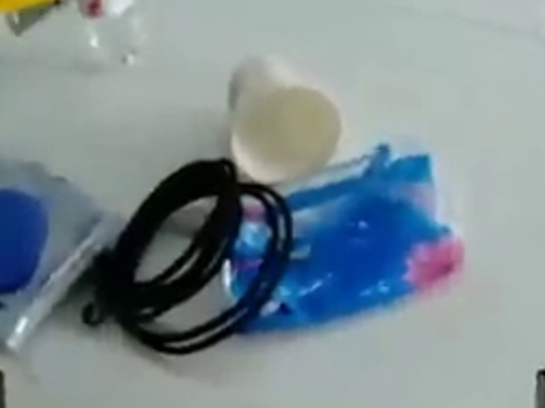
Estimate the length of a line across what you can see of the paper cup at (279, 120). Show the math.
True size ≈ 6.7 cm
Endpoints: (231, 120), (339, 120)
Size in the image = 339 − 231 = 108 px
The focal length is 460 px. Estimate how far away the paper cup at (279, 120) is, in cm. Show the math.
Distance = focal length × true size / size in the image = 460 × 6.7 / 108 = 28.5 cm
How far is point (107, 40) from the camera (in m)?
0.441
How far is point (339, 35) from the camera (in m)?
0.452
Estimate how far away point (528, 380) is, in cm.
17.8
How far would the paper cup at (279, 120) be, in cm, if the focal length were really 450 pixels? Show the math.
Distance = focal length × true size / size in the image = 450 × 6.7 / 108 = 27.9 cm
